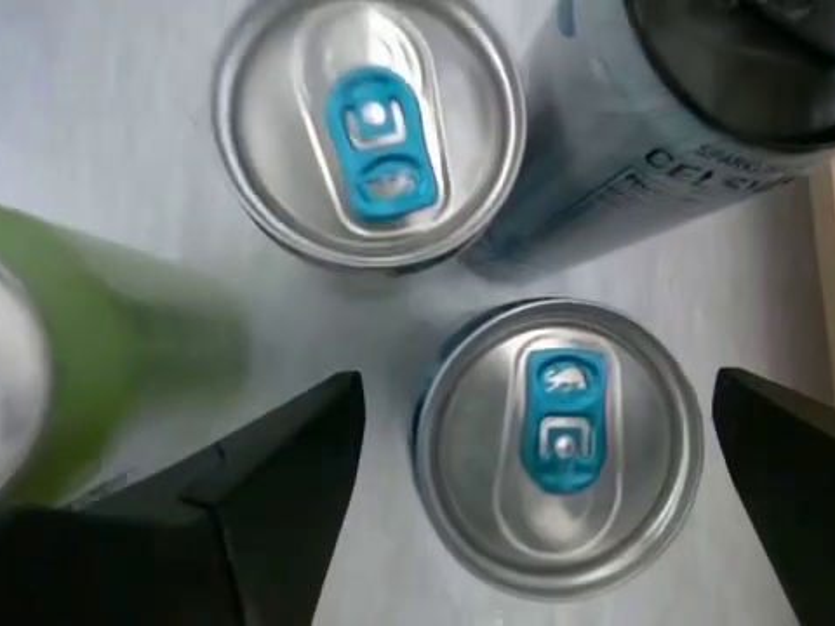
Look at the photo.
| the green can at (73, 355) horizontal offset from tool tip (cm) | left: 8.6 |
